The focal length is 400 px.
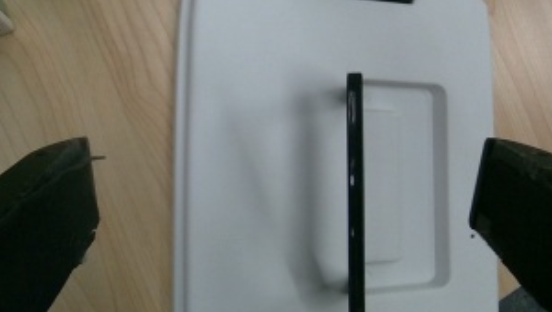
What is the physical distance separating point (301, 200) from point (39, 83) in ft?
0.467

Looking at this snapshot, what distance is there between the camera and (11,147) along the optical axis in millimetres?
185

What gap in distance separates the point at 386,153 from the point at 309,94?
0.175 ft

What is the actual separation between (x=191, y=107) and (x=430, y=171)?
13.5 centimetres

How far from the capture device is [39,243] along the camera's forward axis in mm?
67

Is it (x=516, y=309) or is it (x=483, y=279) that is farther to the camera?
(x=516, y=309)

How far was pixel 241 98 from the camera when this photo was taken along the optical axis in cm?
19.0

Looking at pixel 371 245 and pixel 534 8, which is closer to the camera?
pixel 371 245

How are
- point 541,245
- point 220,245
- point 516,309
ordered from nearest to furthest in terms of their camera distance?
point 541,245
point 220,245
point 516,309

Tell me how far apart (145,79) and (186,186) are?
0.206 feet

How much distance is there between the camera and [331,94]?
20.3cm

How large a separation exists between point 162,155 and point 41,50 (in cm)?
8.0

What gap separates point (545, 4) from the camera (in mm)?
281

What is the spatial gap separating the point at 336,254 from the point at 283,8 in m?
0.126

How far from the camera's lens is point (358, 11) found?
20.8 centimetres

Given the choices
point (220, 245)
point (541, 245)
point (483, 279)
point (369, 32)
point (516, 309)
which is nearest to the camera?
point (541, 245)

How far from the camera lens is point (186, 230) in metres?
0.187

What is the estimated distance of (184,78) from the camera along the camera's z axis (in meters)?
0.191

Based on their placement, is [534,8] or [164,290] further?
[534,8]

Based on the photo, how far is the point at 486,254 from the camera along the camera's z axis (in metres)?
0.233

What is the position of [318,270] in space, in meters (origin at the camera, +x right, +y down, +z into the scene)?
(0.020, 0.056, 0.201)

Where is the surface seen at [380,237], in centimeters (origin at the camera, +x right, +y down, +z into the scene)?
(5.4, 4.2, 21.4)

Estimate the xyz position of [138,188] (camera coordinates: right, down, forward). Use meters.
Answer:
(-0.071, 0.016, 0.203)
